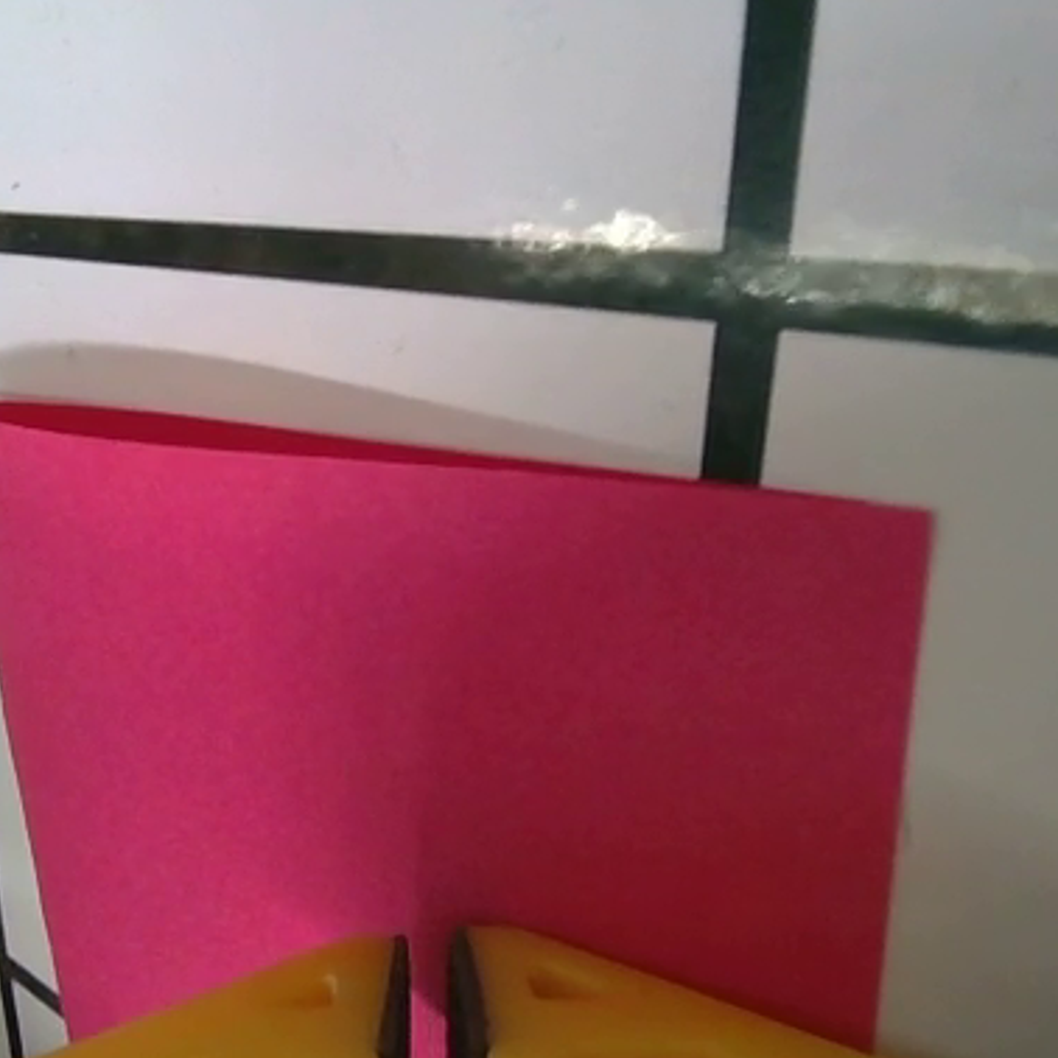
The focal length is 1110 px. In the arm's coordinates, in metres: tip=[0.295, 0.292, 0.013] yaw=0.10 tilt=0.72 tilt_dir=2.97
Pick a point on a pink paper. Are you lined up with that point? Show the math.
Pink paper: at (334, 687)
Spot straight below the gripper: (456, 971)
Offset right in the image ≈ -0.010 m
Offset up in the image ≈ 0.025 m
Image right, in the arm's axes = (cos(yaw), sin(yaw)) = (cos(0.10), sin(0.10)) = (0.995, 0.100)
Image up, in the arm's axes = (-sin(yaw), cos(yaw)) = (-0.100, 0.995)
Move = offset right × image right + offset up × image up = -0.010 × (0.995, 0.100) + 0.025 × (-0.100, 0.995) = (-0.012, 0.024) m
New position = tip + move = (0.295, 0.292) + (-0.012, 0.024) = (0.283, 0.316) m
Distance to move = √((-0.012)² + 0.024²) = 0.027 m
Lined up (within 0.02 m)? 0.027 ≥ 0.02, so no
